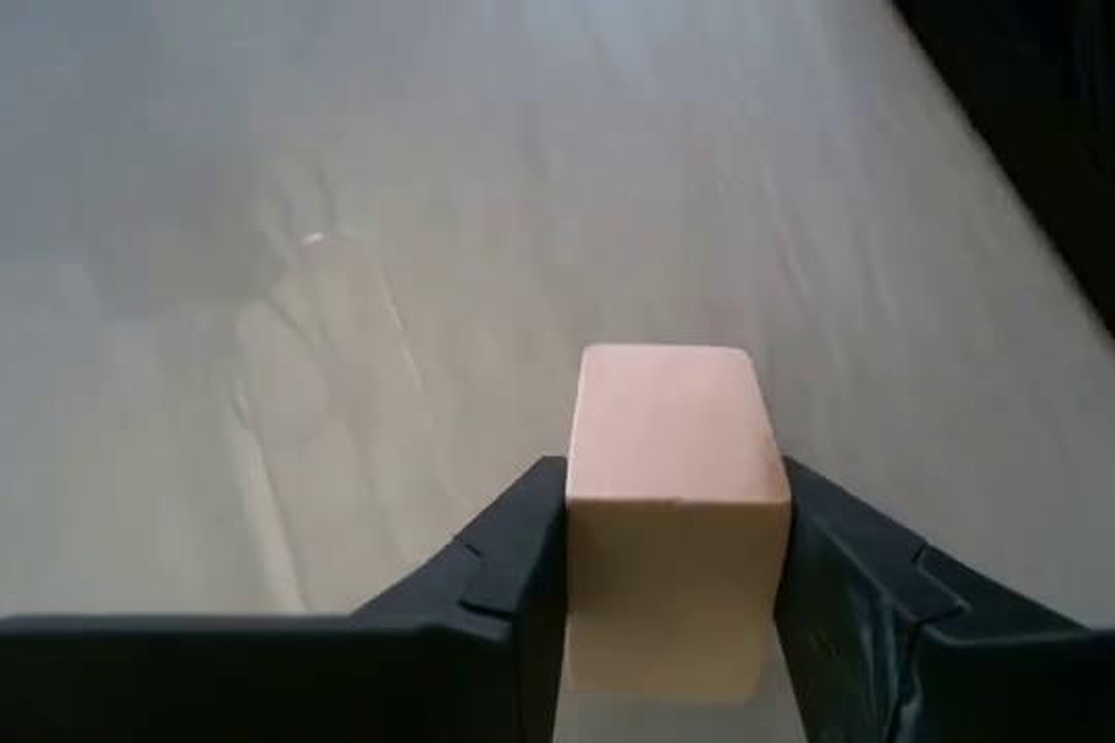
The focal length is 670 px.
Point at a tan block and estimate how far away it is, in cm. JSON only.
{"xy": [676, 488], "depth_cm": 8.7}
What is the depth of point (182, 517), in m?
0.130
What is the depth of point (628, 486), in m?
0.088
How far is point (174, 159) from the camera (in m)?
0.154
